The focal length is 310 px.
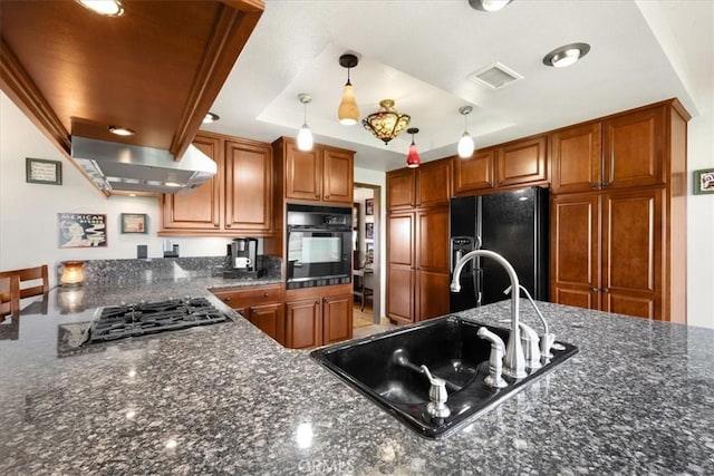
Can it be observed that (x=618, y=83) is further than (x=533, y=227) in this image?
No

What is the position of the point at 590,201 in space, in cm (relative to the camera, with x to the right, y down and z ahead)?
(187, -30, 245)

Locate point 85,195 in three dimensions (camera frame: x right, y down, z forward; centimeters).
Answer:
(-218, -34, 245)

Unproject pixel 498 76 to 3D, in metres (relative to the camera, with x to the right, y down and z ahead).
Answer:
(0.82, -0.94, 1.78)

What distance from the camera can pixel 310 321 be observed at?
3.00m

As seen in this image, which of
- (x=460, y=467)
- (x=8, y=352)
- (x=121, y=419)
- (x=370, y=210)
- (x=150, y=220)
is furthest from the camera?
(x=370, y=210)

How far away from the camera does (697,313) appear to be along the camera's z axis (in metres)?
2.34

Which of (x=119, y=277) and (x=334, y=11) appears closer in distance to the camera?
(x=334, y=11)

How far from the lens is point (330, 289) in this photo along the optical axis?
10.3 ft

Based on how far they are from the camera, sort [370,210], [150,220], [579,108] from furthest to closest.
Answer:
[370,210] > [150,220] > [579,108]

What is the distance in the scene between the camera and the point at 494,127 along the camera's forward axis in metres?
2.80

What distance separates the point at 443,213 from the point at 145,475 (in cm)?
347

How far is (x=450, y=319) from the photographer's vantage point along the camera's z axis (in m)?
1.42

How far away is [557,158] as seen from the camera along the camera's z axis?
2643 millimetres

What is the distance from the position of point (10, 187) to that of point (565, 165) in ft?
14.0

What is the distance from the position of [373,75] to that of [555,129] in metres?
1.70

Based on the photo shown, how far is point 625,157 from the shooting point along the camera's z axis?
2.28m

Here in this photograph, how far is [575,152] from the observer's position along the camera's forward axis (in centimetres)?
254

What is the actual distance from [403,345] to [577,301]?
206 centimetres

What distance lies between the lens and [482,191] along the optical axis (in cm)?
317

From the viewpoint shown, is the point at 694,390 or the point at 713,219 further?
the point at 713,219

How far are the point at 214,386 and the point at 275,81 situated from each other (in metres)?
1.76

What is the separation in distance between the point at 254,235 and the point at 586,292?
3.00 metres
